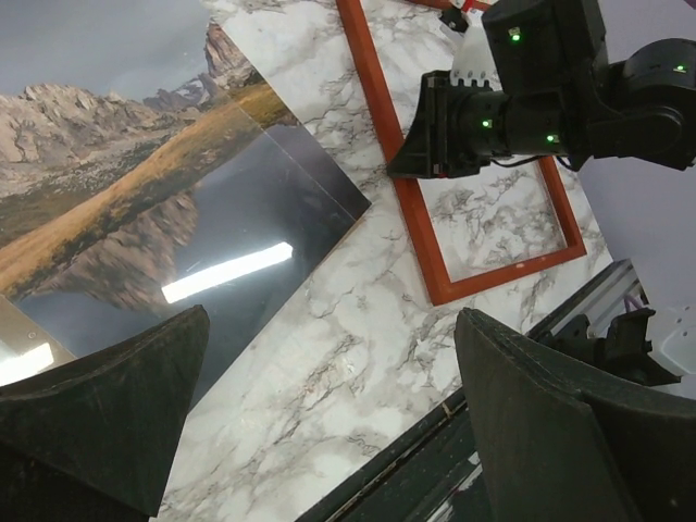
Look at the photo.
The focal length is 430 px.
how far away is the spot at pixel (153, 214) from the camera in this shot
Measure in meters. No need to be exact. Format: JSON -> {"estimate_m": 0.35}
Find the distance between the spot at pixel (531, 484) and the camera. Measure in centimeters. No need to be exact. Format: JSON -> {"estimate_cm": 9}
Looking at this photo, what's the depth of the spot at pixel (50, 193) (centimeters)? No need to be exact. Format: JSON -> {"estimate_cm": 31}
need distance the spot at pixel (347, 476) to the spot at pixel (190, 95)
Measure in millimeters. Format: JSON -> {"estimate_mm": 382}
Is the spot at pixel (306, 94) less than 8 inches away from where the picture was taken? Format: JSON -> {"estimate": false}
